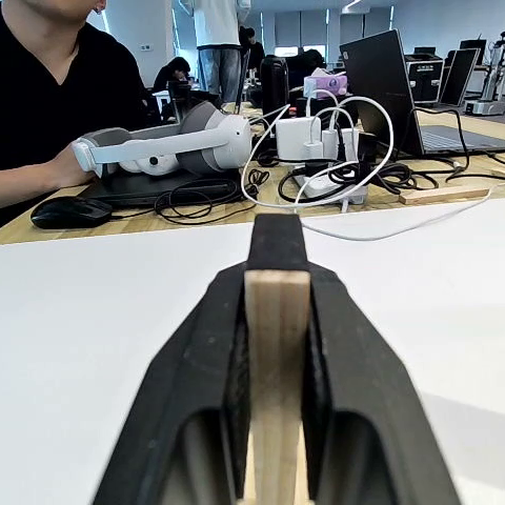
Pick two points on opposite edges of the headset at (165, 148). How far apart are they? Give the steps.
Actual span ≈ 29.1 cm
Edge pixels: (83, 169), (250, 128)
Span in pixels = sqrt((250 - 83)^2 + (169 - 128)^2) = 172 px
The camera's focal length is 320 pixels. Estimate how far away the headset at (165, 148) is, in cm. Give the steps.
Distance from the camera = focal length * actual span / span in pixels = 320 * 29.1 / 172 = 54.1 cm
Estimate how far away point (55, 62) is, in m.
0.61
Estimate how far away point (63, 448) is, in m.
0.17
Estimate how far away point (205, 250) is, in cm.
35.9
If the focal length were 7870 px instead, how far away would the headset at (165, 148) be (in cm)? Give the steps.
Distance from the camera = focal length * actual span / span in pixels = 7870 * 29.1 / 172 = 1331.5 cm
